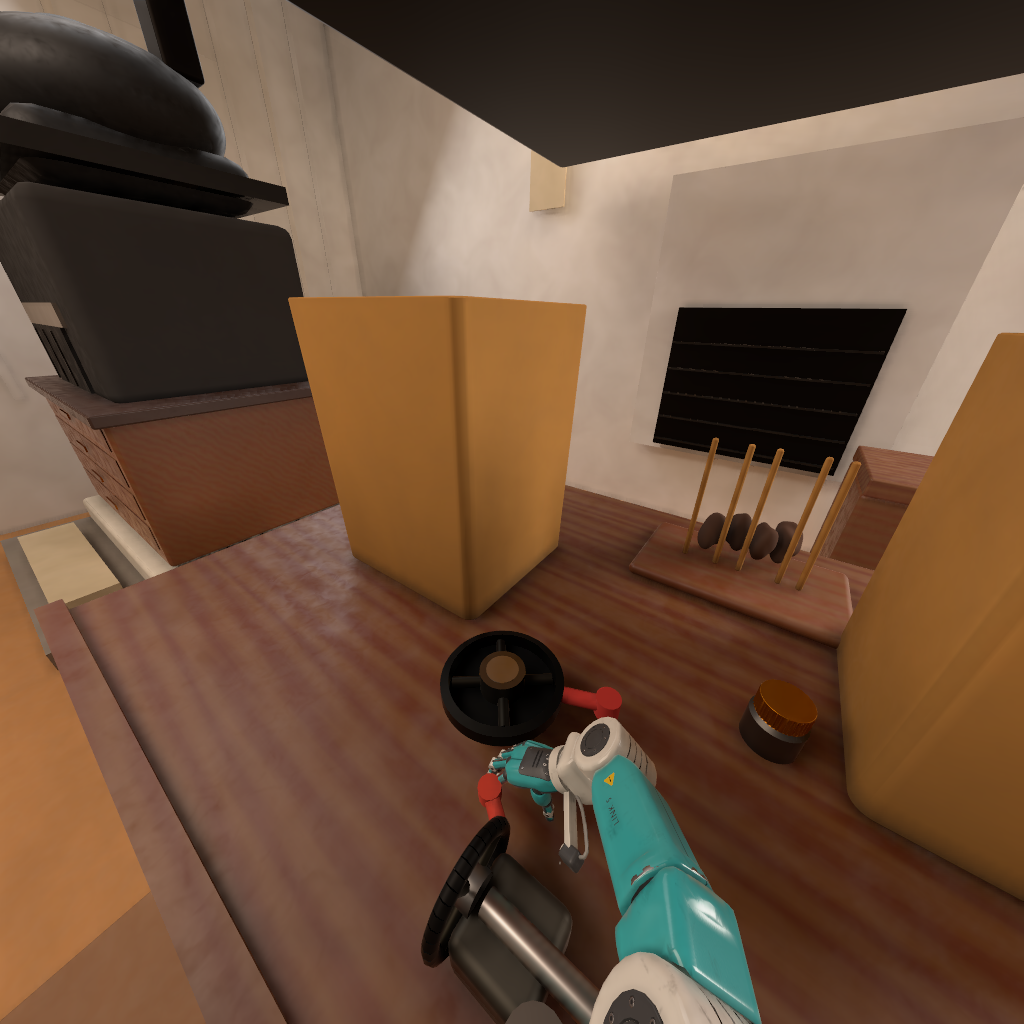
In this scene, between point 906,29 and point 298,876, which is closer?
point 298,876

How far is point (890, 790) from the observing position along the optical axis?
44.6 centimetres

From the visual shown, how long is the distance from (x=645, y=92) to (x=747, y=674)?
212.6cm

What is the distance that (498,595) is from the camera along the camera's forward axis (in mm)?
824

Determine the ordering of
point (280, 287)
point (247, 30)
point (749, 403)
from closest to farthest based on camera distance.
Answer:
point (280, 287) → point (749, 403) → point (247, 30)

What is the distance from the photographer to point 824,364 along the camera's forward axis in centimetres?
213.9

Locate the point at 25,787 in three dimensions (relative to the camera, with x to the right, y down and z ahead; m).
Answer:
(-1.695, 0.960, 1.313)

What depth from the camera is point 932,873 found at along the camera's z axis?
0.432m

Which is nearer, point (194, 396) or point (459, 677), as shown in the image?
point (459, 677)

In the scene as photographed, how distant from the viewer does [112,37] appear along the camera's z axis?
1.585 metres

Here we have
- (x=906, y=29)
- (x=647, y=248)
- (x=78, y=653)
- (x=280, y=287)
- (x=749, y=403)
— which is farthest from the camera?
(x=647, y=248)

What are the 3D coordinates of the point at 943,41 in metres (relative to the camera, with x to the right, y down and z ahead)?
(1.367, -1.491, 1.194)

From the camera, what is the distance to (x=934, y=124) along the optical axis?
5.852 feet

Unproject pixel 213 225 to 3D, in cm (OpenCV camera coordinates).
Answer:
(-148.1, -142.1, 187.0)

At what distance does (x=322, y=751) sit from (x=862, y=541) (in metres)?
2.105

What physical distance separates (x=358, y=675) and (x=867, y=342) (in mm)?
2813

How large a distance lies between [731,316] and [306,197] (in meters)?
4.091

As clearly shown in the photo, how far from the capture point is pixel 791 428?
2335 mm

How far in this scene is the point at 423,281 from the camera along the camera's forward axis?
3.834 m

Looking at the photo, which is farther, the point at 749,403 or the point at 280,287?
the point at 749,403

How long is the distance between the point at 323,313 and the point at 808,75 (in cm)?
201.3

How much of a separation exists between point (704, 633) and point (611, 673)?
0.760 ft

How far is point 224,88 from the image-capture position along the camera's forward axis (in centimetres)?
302.7
